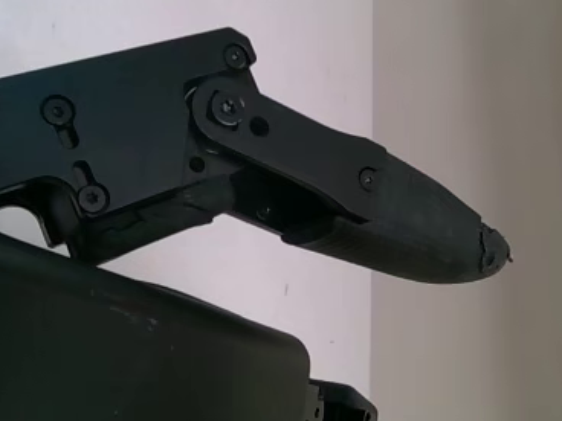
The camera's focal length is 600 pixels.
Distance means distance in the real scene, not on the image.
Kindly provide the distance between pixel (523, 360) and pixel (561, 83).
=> Close to 26.7 cm.
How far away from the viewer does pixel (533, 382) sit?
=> That's 51.5 cm.
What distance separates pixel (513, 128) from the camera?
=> 58.6 cm or so.
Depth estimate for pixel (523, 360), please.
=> It's roughly 52.3 cm from the lens.
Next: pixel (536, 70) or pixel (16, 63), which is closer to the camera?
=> Pixel (16, 63), by the look of it.
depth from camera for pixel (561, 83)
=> About 58.1 cm.
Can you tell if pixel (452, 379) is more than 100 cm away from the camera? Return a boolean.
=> False
